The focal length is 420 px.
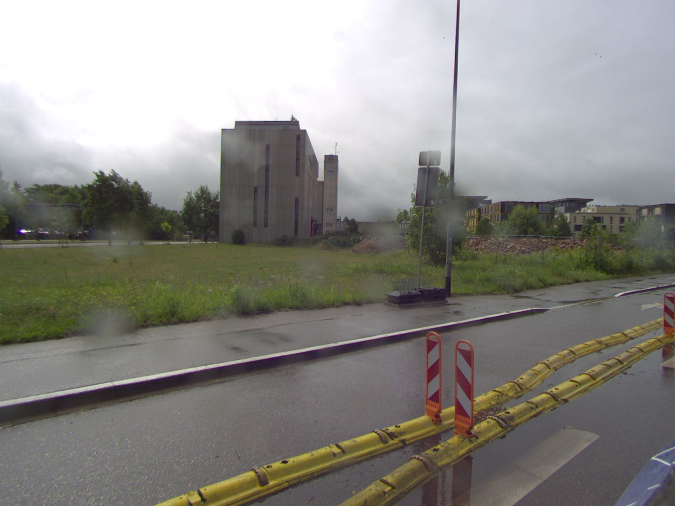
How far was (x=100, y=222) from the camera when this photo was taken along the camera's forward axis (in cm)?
5599

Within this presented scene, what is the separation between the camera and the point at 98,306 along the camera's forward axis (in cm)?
632

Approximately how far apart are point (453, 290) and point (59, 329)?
9345 mm

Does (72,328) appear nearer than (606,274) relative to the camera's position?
Yes

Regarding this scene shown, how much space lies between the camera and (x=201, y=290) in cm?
1042

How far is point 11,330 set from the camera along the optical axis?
18.3ft

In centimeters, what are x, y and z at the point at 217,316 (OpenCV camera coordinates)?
(-212, 107, 741)

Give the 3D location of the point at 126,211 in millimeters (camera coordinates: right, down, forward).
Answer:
(-30541, -5761, 60396)

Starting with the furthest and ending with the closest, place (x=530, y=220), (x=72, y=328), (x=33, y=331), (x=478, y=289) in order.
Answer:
(x=530, y=220), (x=478, y=289), (x=72, y=328), (x=33, y=331)

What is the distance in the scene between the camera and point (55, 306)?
23.6 ft

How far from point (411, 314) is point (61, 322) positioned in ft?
20.1

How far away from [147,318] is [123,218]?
60.5 metres

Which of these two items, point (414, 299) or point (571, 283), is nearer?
point (414, 299)

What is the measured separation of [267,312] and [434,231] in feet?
51.8

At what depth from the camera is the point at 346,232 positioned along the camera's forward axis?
7483 centimetres

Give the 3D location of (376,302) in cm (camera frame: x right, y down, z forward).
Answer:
(91, 111, 986)

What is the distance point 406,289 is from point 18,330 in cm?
740

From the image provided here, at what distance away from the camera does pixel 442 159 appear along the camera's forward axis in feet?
32.0

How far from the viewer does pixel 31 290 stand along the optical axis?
1006cm

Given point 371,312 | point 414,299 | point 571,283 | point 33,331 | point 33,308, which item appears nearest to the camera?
point 33,331

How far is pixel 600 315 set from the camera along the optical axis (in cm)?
949

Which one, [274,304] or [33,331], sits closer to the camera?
[33,331]

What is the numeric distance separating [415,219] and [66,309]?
1899cm
